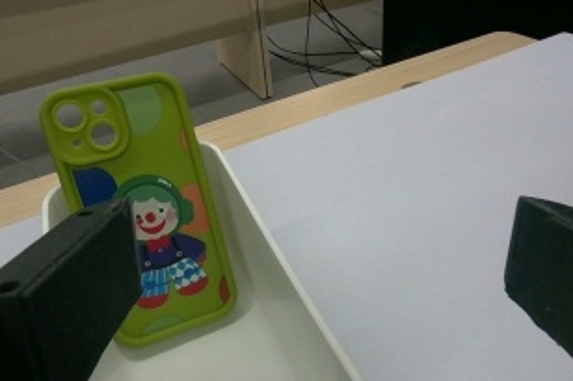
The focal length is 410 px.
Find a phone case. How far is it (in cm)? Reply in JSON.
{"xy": [116, 123], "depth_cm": 21.7}
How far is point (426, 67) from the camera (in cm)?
55.6
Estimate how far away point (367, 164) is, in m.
0.368
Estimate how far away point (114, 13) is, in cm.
141.8
